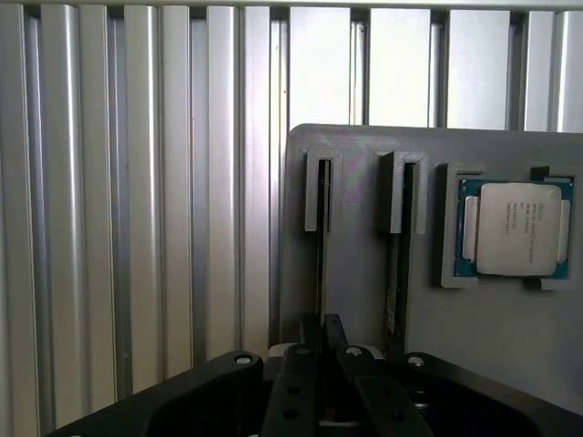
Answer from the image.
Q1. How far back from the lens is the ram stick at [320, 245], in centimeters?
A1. 17.0

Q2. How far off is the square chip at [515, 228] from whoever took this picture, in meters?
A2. 0.159

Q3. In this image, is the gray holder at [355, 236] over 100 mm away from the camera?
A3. Yes.

